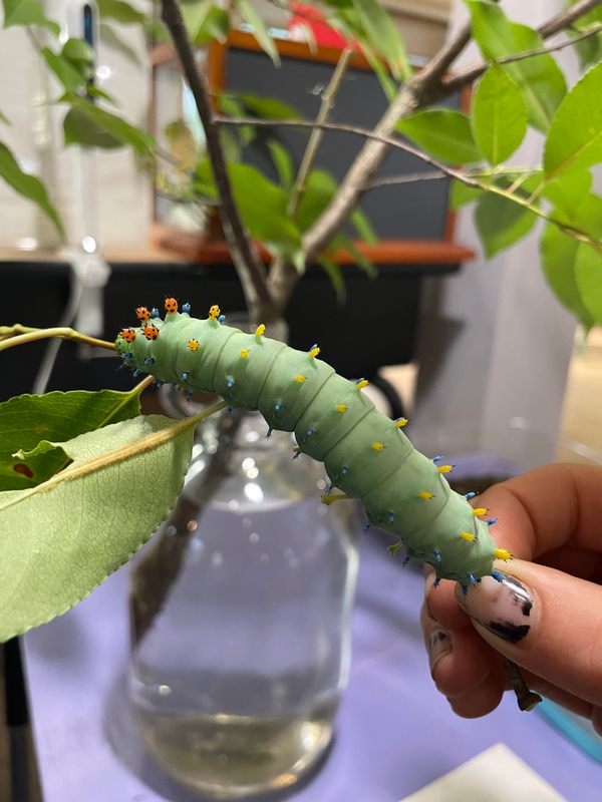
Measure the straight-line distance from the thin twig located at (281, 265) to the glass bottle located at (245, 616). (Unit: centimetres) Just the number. 16.0
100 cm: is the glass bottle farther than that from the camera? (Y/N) N.
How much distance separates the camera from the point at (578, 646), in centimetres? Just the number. 30.8
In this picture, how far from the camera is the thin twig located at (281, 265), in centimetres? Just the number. 45.1
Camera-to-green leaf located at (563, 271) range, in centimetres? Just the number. 39.4
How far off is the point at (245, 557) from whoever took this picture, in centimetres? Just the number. 46.1
